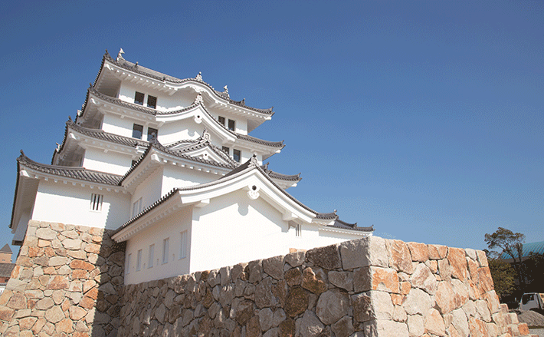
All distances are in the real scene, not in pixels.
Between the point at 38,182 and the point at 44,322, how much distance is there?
5.27 m

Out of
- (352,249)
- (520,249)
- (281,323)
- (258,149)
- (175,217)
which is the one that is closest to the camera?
(352,249)

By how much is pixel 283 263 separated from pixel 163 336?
16.0 ft

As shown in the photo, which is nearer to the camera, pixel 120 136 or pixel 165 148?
pixel 165 148

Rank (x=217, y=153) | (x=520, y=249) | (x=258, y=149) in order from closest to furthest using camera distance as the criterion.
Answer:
(x=217, y=153) < (x=258, y=149) < (x=520, y=249)

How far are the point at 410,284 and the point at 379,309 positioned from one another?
31.8 inches

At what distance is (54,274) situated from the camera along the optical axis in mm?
12453

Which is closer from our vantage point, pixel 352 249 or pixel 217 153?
pixel 352 249

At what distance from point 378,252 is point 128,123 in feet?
53.4

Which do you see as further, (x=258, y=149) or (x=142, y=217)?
(x=258, y=149)

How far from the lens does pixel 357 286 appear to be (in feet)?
12.3

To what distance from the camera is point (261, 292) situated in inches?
205

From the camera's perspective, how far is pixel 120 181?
45.3ft

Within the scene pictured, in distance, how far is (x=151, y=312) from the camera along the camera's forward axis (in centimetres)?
909

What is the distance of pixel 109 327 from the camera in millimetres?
12656

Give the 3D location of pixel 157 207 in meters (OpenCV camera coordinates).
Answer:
(-3.16, 1.08, 9.14)

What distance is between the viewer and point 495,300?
5418mm

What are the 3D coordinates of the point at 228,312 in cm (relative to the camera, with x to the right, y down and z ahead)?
(-77, 257, 590)

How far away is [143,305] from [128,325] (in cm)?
171

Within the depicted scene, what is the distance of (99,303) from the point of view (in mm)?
12805

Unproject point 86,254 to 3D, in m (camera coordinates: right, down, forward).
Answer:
(-7.37, 3.42, 13.20)

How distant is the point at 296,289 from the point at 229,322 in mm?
1977

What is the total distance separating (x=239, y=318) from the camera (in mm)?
5594
